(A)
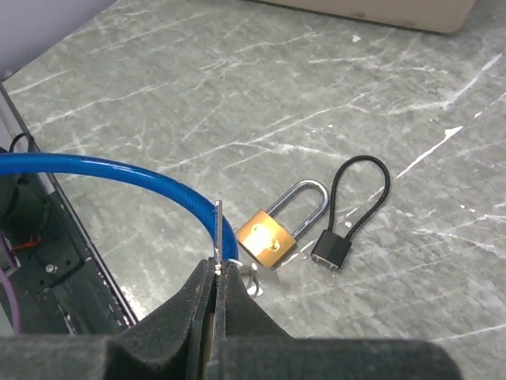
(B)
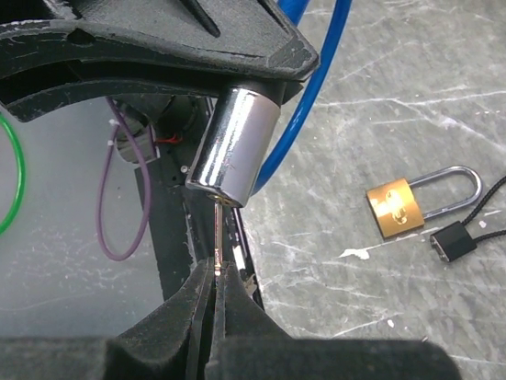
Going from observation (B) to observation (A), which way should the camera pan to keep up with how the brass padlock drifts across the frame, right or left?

left

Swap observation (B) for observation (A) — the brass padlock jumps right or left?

left

